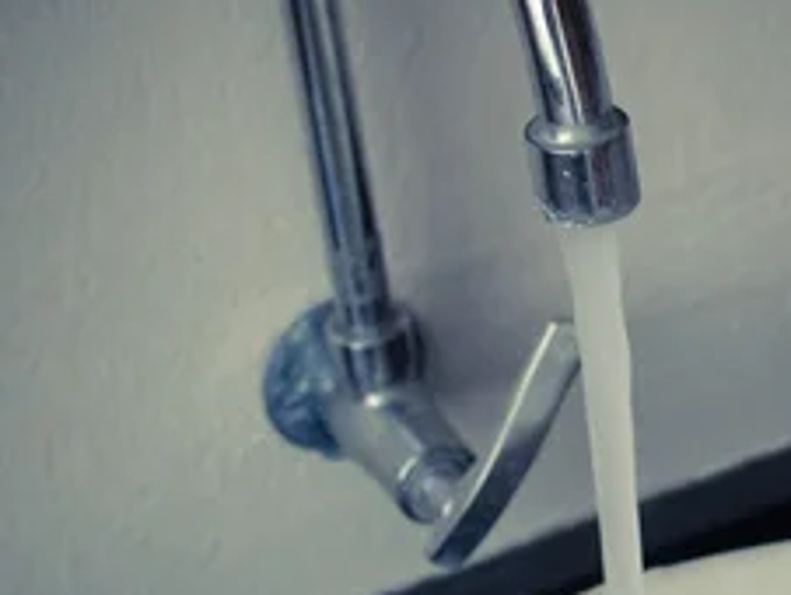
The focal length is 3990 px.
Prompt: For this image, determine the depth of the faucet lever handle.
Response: 39.1 in

